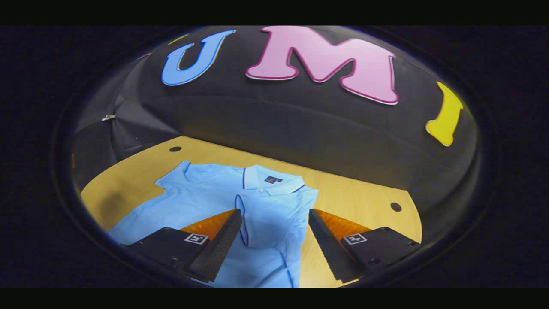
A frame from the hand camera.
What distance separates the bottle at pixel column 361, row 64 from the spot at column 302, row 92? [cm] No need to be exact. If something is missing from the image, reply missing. missing
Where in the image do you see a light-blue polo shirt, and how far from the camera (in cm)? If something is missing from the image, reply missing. column 201, row 193, 28 cm
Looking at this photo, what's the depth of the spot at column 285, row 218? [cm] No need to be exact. about 27 cm
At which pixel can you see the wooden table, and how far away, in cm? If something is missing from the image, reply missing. column 356, row 197, 37 cm
